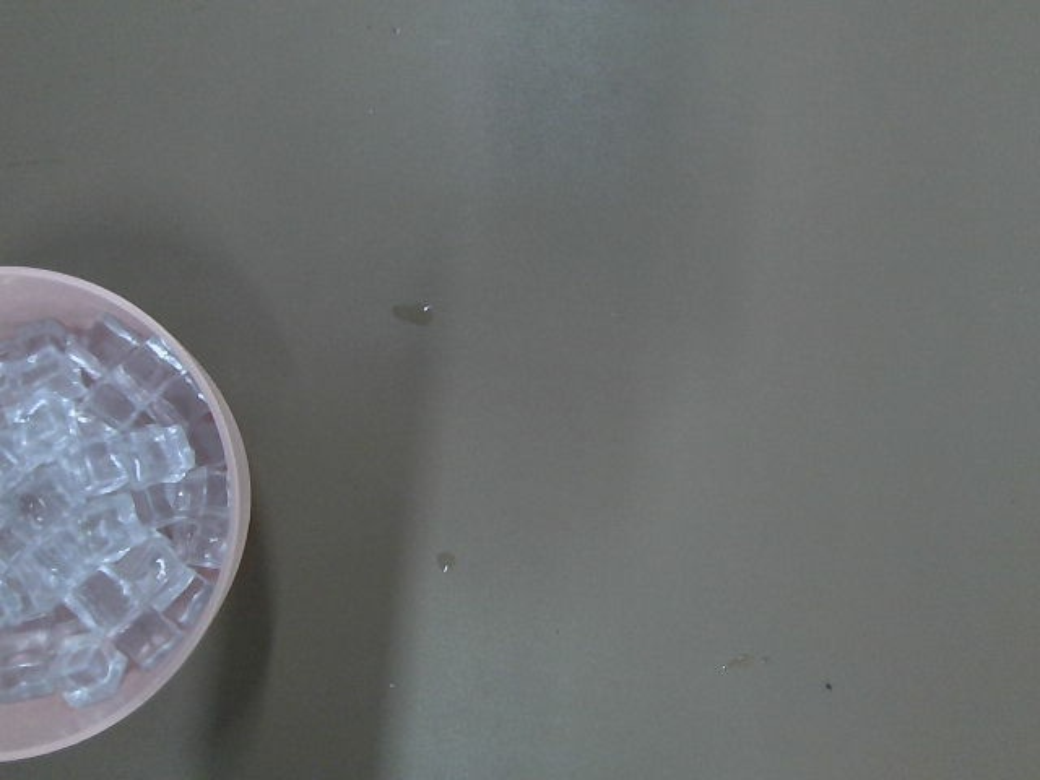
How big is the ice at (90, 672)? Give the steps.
Actual size ~ 2.9 cm
Opposite edges: (90, 634), (90, 704)
Size in pixels = 704 - 634 = 70 px
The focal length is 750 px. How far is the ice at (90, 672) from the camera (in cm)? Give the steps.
Distance from the camera = focal length * actual size / size in pixels = 750 * 2.9 / 70 = 31.1 cm
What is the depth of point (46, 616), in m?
0.329
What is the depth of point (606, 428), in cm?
40.6
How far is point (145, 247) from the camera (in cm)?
40.9
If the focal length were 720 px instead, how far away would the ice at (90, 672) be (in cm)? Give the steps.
Distance from the camera = focal length * actual size / size in pixels = 720 * 2.9 / 70 = 29.8 cm
